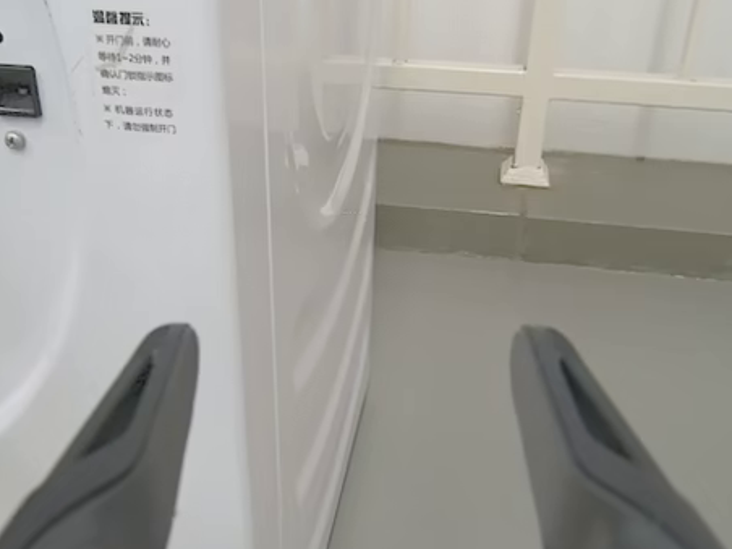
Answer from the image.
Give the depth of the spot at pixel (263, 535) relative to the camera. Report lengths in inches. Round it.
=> 17
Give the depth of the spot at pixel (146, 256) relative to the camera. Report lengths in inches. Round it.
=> 13
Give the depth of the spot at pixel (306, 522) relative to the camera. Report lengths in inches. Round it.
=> 22
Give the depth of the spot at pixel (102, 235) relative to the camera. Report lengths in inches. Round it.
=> 13
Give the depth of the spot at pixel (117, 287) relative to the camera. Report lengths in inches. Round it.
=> 13
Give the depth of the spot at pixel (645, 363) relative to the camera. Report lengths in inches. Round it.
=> 39
